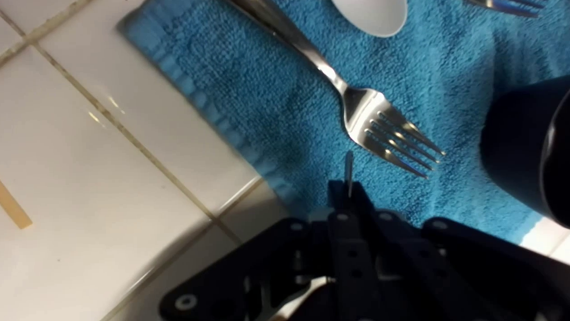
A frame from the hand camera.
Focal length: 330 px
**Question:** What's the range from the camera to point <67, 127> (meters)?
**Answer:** ~0.143 m

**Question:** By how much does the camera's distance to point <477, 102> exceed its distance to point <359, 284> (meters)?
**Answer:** ~0.123 m

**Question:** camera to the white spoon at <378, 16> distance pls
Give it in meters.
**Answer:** ~0.168 m

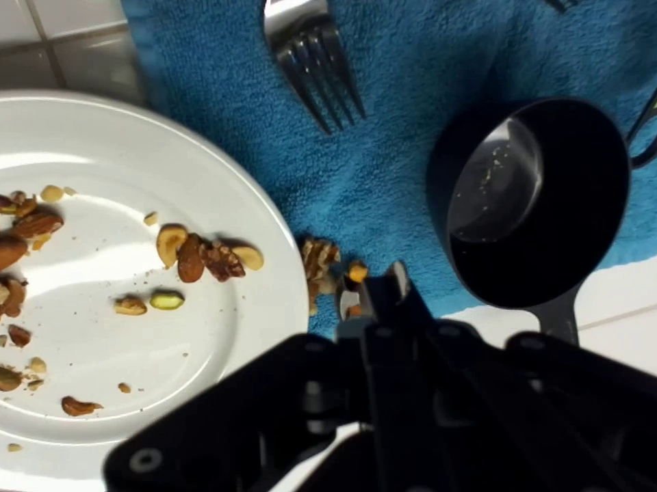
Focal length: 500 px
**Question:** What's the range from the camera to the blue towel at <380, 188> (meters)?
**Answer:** ~0.247 m

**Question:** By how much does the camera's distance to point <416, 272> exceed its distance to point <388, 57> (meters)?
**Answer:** ~0.057 m

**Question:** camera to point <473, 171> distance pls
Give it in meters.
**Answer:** ~0.258 m

